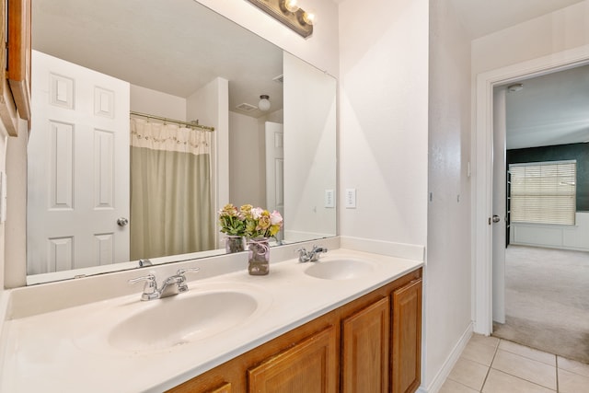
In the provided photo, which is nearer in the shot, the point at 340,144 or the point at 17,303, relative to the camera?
the point at 17,303

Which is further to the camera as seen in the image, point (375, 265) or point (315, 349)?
point (375, 265)

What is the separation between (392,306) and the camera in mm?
1263

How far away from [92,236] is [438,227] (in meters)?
1.74

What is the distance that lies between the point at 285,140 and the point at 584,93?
3741 mm

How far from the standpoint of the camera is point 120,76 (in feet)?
3.34

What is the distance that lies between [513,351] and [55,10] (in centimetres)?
321

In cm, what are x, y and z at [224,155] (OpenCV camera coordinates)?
(-35, -21, 137)

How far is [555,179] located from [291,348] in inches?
297

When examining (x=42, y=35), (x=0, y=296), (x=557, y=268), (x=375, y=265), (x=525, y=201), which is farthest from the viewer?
(x=525, y=201)

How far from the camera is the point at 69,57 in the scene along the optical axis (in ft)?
2.97

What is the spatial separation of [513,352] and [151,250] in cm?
257

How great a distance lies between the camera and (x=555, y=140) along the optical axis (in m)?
5.43

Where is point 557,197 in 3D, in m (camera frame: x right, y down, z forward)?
(5.60, 0.02, 5.79)

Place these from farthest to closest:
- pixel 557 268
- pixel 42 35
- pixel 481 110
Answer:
pixel 557 268 > pixel 481 110 > pixel 42 35

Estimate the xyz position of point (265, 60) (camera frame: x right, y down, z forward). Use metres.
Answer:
(-0.16, -0.77, 1.54)

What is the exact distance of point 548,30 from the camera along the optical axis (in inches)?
78.7

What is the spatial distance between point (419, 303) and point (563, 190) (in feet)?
21.5

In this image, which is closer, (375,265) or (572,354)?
(375,265)

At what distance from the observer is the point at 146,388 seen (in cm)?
49

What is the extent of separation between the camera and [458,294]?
2018 mm

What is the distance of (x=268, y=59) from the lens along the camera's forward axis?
1.55 metres

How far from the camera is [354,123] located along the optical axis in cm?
183
